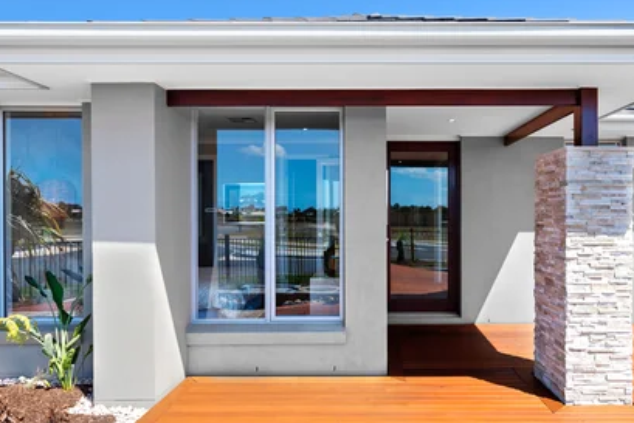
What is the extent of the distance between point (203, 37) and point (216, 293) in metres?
3.01

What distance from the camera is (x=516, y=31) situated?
148 inches

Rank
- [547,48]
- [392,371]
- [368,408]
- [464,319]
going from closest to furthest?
[547,48] < [368,408] < [392,371] < [464,319]

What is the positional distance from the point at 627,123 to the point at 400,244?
12.5 ft

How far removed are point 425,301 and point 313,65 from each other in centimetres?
507

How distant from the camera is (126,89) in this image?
5.03 meters

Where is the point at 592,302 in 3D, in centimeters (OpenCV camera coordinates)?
(252, 84, 444)

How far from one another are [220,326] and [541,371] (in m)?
3.45

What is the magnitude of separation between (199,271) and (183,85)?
2086 mm

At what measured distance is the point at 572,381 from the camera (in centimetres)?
449

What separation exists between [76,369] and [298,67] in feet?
13.3

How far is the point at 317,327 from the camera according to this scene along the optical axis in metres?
5.57

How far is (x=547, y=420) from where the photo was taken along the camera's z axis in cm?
423

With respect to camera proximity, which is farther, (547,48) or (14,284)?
(14,284)

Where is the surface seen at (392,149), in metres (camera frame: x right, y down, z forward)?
(1.22, -0.99, 8.07)

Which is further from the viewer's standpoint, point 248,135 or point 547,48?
point 248,135

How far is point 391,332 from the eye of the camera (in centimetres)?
732

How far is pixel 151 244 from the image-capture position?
507cm

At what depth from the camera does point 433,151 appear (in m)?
8.00

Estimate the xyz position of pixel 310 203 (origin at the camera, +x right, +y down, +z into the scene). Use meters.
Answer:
(-0.06, -0.09, 5.80)

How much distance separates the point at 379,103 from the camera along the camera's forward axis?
16.8ft

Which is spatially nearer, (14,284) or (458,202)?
(14,284)

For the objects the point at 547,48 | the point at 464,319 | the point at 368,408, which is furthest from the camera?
the point at 464,319
